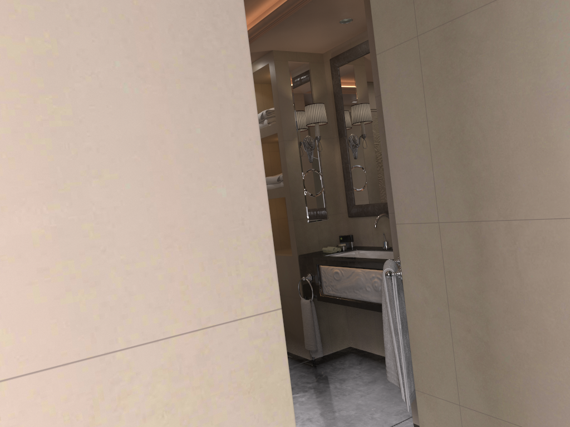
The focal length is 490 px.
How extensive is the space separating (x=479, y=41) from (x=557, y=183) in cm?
48

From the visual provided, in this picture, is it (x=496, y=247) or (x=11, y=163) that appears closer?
(x=11, y=163)

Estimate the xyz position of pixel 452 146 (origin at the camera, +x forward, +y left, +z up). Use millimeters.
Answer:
(1595, -540, 217)

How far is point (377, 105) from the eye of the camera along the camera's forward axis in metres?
2.66

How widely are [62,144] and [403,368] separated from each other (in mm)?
1928

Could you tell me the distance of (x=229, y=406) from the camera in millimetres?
594

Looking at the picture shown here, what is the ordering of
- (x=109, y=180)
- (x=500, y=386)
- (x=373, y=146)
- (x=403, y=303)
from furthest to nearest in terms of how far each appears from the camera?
(x=373, y=146) → (x=403, y=303) → (x=500, y=386) → (x=109, y=180)

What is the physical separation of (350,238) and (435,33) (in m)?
2.53

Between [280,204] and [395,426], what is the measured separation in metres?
2.44

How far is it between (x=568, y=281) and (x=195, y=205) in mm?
1163

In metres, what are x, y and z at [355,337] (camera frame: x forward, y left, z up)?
(4.11, -0.59, -1.03)

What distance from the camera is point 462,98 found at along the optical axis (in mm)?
1542

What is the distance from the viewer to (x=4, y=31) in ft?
1.59

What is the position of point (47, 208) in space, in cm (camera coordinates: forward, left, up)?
(50, 24, 0)

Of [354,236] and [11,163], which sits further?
[354,236]

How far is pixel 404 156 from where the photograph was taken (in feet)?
5.82

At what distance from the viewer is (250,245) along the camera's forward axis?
618 mm

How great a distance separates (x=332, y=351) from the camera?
161 inches

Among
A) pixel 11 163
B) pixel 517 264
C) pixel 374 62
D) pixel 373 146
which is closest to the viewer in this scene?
pixel 11 163

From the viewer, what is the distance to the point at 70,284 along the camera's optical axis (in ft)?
1.66

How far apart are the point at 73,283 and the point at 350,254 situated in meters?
3.43

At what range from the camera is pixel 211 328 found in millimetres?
585

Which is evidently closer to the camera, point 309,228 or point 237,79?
point 237,79
